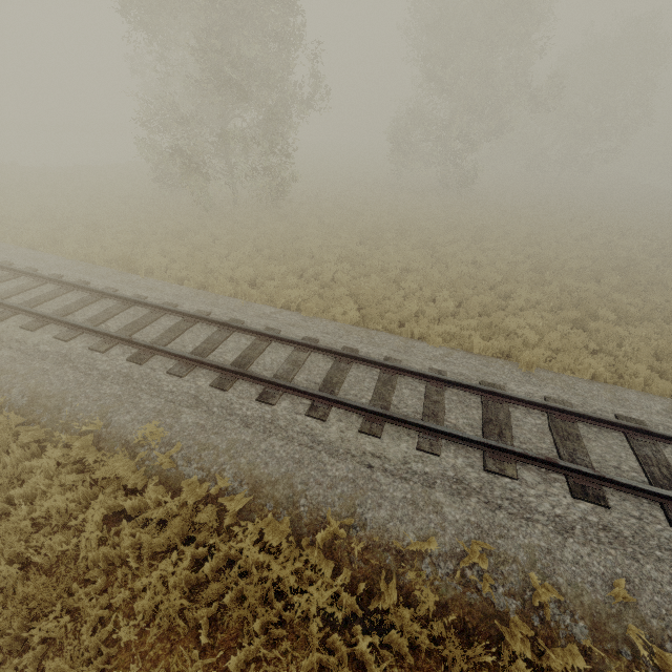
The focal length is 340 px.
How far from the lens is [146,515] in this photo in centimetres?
520

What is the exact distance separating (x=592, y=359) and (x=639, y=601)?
6168mm

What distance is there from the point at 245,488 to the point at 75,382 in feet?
14.9

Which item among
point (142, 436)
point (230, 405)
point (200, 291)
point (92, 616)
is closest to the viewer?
point (92, 616)

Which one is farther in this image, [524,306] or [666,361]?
[524,306]

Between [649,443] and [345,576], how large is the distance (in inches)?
249

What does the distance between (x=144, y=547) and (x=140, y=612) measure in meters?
0.76

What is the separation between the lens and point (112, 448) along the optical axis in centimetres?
603

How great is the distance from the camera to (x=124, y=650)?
4.13 meters

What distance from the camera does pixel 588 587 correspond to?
458cm

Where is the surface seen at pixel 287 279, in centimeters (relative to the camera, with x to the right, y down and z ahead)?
(-179, -206, 1233)

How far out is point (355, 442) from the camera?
20.1 ft

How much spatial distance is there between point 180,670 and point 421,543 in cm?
338

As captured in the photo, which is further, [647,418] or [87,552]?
[647,418]

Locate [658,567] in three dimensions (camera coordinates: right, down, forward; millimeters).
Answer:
(4662, 3343, 4852)

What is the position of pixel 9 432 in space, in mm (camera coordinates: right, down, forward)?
(-5947, 1752, 6129)

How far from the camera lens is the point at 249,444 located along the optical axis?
6.09 m

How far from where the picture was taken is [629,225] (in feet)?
76.4

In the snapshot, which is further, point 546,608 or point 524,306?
point 524,306

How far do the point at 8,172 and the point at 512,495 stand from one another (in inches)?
1371

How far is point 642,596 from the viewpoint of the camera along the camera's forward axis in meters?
4.52

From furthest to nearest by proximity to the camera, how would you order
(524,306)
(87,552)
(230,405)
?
(524,306) > (230,405) > (87,552)

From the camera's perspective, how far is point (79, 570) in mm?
4520
